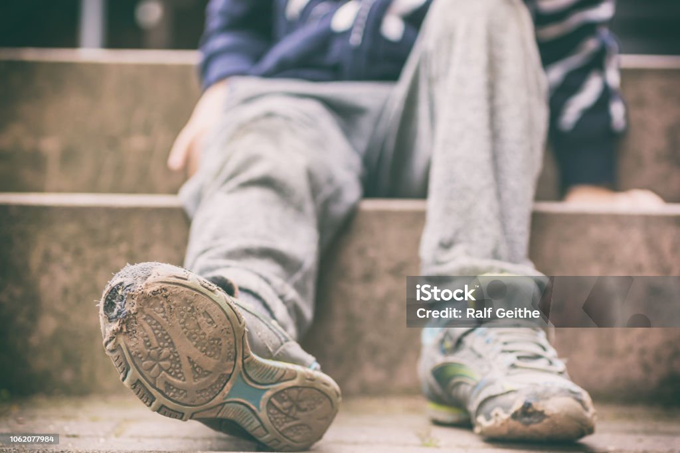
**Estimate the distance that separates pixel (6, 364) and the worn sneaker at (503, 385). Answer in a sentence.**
From pixel (6, 364) to the worn sneaker at (503, 385) it is 42.8 cm.

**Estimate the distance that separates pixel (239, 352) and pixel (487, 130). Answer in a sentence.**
From pixel (239, 352) to pixel (487, 130) it is 29.1 cm.

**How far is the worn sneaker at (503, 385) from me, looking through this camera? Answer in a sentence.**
Along the camera's viewing axis, the worn sneaker at (503, 385) is 71.9 cm out.

